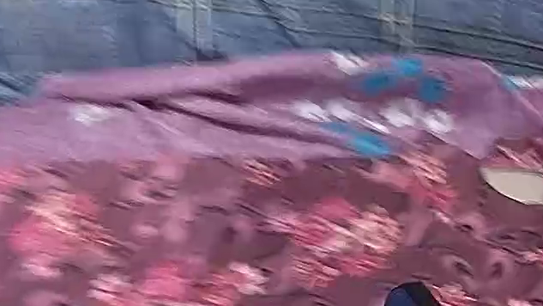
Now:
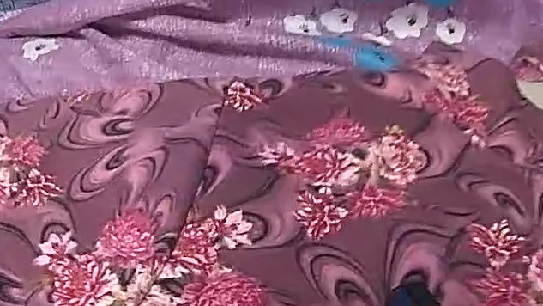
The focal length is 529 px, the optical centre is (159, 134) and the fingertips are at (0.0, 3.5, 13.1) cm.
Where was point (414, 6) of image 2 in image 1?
[409, 100]
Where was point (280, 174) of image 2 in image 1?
[287, 239]
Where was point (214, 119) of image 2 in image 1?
[237, 193]
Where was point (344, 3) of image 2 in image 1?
[350, 95]
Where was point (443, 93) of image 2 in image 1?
[422, 180]
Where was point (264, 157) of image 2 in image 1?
[275, 226]
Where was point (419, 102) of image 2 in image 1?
[402, 187]
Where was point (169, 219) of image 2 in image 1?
[199, 269]
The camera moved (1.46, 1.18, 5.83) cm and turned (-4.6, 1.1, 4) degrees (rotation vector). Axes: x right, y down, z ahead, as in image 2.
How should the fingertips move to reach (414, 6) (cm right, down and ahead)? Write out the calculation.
Same point in image 1: (409, 100)
Lens distortion: too large to triangulate
Depth by eye ~ 26.2 cm
Right of the camera ~ 14.1 cm
Down from the camera ~ -7.1 cm
Offset = (right, down, depth) - fingertips = (14.1, -7.1, 26.2) - (0.0, 3.5, 13.1) = (14.1, -10.6, 13.1) cm
Between the fingers? no
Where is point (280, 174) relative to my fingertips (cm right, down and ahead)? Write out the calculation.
Same point in image 1: (287, 239)
Lens distortion: too large to triangulate
Depth by eye ~ 19.7 cm
Right of the camera = (x - centre x) * depth / focal length = (280 - 159) * 19.7 / 529 = 4.5 cm
Down from the camera = (y - centre y) * depth / focal length = (174 - 134) * 19.7 / 529 = 1.5 cm
Offset = (right, down, depth) - fingertips = (4.5, 1.5, 19.7) - (0.0, 3.5, 13.1) = (4.5, -2.0, 6.6) cm
Between the fingers? no
